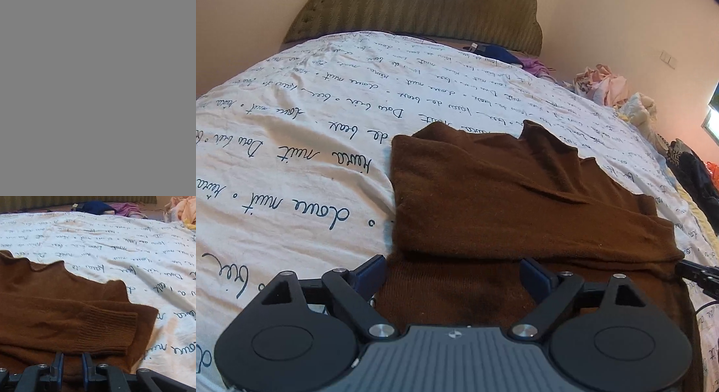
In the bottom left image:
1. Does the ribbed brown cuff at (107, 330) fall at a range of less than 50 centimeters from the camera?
yes
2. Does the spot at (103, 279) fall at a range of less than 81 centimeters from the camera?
yes
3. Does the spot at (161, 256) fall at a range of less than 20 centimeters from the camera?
no
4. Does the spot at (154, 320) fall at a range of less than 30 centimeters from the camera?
yes
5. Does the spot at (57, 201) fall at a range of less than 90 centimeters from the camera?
no
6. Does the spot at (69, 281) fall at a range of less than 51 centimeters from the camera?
yes
